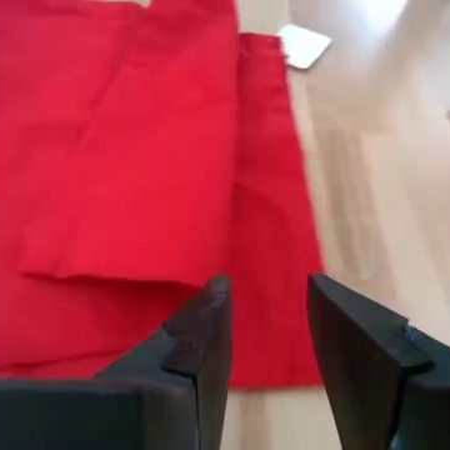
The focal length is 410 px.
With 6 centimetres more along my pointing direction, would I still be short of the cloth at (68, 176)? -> Yes.
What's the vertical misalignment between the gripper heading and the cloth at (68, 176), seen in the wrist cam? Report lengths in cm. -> Up 1.6 centimetres.
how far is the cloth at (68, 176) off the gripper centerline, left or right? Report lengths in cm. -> Left 8.3 centimetres.
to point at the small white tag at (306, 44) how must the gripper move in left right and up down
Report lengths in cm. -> Right 4.2 centimetres and up 8.1 centimetres.
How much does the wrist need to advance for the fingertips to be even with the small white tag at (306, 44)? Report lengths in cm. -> About 21.2 centimetres.
